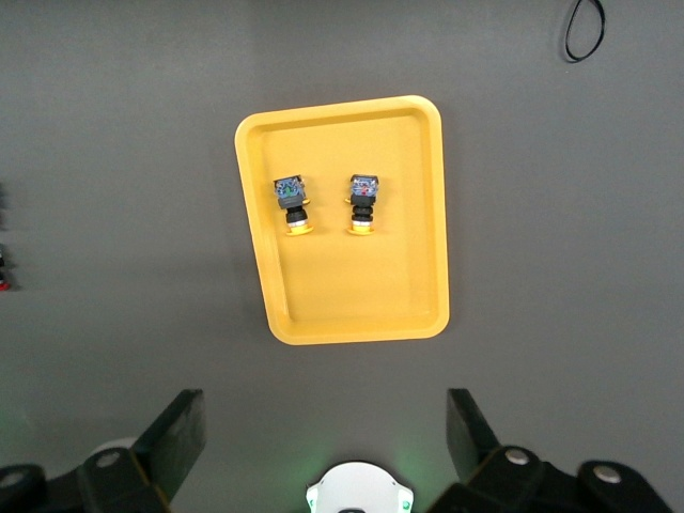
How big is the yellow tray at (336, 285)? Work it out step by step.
Actual span ≈ 33.0 cm
Edges: (335, 105), (358, 341)
Span in pixels = √((358 − 335)² + (341 − 105)²) = 237 px
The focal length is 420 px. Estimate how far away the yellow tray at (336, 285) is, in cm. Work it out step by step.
Depth = focal length × actual span / span in pixels = 420 × 33.0 / 237 = 58.5 cm
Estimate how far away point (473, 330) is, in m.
0.620
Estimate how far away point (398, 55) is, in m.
0.513
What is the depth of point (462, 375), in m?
0.647
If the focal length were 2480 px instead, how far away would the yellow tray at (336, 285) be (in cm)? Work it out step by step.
Depth = focal length × actual span / span in pixels = 2480 × 33.0 / 237 = 345.3 cm
